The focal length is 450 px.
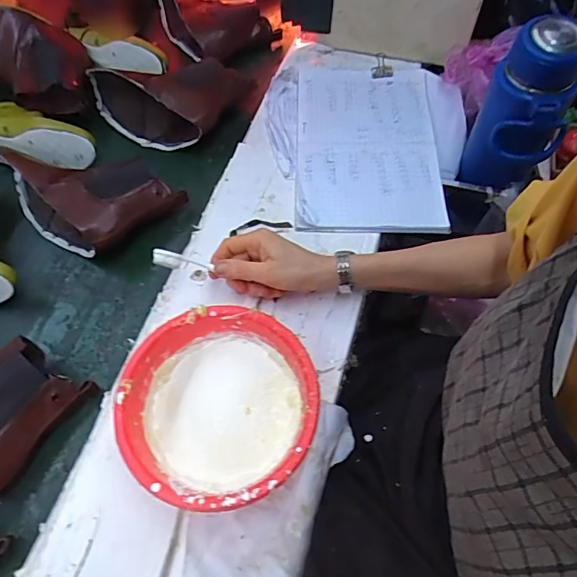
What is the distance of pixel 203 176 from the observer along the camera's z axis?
0.693 metres

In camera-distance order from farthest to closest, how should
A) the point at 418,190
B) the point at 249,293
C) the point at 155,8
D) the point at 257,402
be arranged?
the point at 155,8
the point at 418,190
the point at 249,293
the point at 257,402

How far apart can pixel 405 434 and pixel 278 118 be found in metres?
0.493

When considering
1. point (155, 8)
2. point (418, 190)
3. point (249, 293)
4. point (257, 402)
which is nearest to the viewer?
point (257, 402)

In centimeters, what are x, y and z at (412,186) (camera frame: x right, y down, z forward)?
(17.5, -14.3, 63.8)

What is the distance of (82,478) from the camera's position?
464mm

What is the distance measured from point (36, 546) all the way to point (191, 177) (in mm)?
498

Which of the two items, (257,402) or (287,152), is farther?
(287,152)

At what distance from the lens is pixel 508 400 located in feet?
0.818

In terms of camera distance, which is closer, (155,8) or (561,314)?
(561,314)

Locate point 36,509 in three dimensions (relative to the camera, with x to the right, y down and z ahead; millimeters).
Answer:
(-275, 240, 489)

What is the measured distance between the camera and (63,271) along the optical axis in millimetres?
632

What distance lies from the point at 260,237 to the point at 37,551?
1.277ft

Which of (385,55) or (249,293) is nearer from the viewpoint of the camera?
(249,293)

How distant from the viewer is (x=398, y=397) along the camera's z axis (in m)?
0.559

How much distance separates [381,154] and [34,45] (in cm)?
58.7

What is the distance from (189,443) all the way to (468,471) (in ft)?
0.922

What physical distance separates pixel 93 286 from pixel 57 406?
175 mm

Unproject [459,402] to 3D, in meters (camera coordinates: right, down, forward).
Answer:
(0.122, 0.082, 0.324)

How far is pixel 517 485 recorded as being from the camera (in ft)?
0.759

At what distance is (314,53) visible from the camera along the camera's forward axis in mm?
790

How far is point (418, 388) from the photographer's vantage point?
532mm

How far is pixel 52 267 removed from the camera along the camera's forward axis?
636 millimetres
